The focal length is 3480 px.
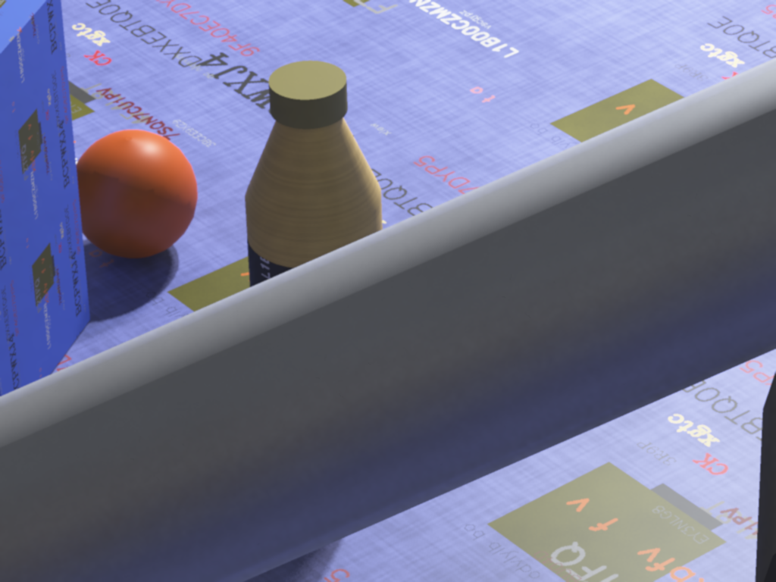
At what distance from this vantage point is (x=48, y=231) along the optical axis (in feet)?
4.734

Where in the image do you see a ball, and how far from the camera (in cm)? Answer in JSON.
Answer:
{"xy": [135, 193], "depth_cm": 150.7}

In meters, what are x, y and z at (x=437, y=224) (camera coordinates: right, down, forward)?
(0.014, -0.019, 0.975)

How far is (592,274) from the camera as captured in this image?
3.136 ft

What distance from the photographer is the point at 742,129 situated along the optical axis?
0.963 metres

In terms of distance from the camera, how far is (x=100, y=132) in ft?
5.370

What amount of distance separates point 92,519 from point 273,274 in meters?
0.405

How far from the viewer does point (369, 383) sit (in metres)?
0.956

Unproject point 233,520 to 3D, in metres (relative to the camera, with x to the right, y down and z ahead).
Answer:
(-0.043, 0.064, 0.961)

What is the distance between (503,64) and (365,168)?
1.125 feet

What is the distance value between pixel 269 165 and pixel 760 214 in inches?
16.24

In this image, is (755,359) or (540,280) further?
(755,359)

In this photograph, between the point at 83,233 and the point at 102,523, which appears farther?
the point at 83,233

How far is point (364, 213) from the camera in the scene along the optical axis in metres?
1.343

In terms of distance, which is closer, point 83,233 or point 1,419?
point 1,419

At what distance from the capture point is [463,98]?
165.3 centimetres

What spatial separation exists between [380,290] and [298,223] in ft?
1.233

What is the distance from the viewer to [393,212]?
1570 millimetres
